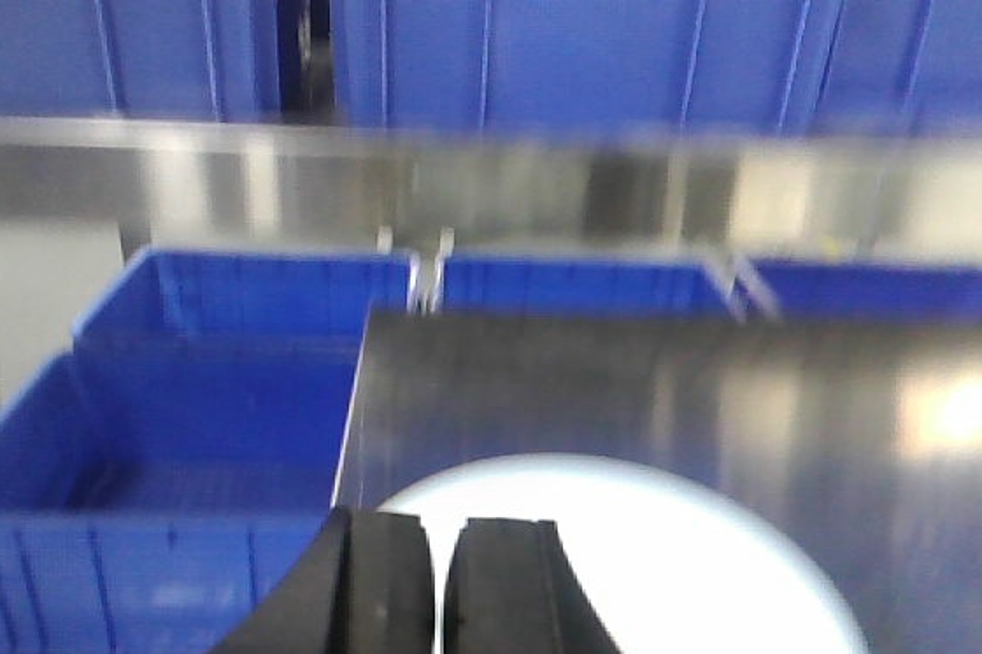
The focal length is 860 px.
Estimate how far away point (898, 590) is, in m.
0.36
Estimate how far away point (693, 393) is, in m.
0.46
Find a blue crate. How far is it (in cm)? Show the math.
Pixel: (512, 65)
Edge pixels: (335, 67), (825, 67)
Size in the image = 825 - 335 = 490 px
Actual size: about 32.6 cm
Depth = focal length * actual size / size in the image = 860 * 32.6 / 490 = 57.2 cm
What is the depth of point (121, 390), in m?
1.09
